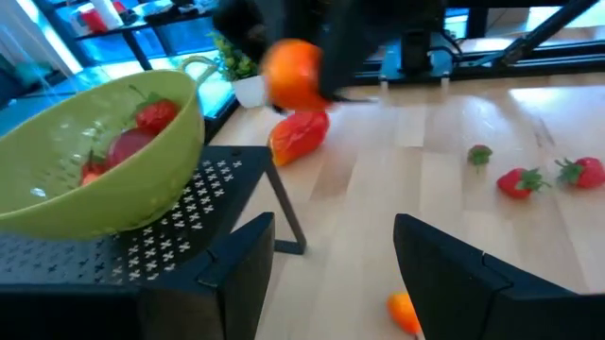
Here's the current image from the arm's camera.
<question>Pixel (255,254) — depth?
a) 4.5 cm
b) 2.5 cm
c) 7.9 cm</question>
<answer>c</answer>
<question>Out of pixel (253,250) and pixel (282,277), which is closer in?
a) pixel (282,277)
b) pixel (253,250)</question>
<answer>b</answer>
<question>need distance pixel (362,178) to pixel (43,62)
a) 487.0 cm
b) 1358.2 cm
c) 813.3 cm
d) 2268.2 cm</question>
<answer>a</answer>
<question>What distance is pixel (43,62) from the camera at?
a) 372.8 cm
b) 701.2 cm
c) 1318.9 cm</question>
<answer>a</answer>
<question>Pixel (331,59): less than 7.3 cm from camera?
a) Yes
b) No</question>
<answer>b</answer>
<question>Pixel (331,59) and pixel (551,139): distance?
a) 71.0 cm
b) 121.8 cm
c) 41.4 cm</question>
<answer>c</answer>
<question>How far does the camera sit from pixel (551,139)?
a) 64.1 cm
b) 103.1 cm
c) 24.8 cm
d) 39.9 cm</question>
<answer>d</answer>
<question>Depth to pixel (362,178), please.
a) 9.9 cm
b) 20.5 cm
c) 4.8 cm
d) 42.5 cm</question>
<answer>d</answer>
